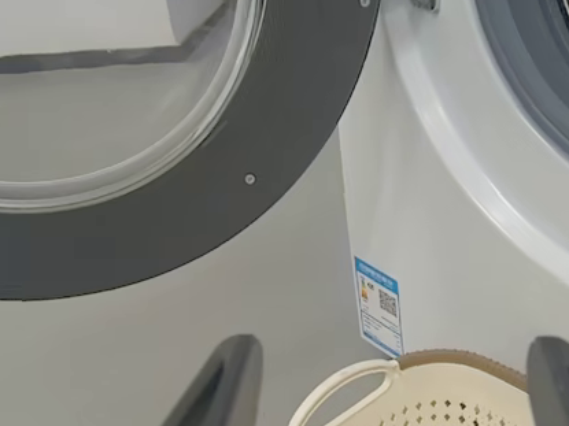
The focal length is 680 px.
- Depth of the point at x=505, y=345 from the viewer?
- I'd estimate 0.513 meters.
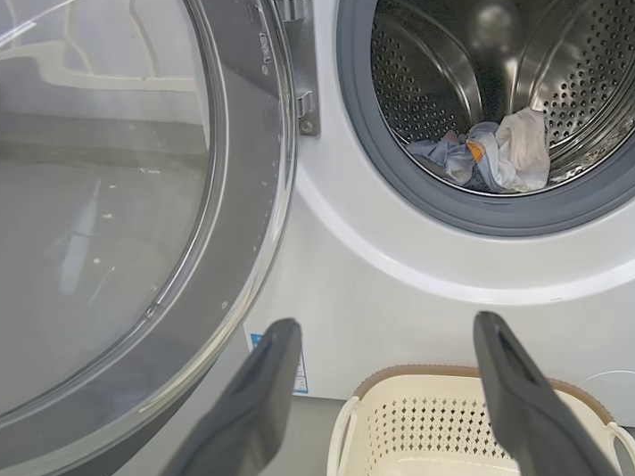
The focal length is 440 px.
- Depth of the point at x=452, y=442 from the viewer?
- I'd estimate 0.499 meters.
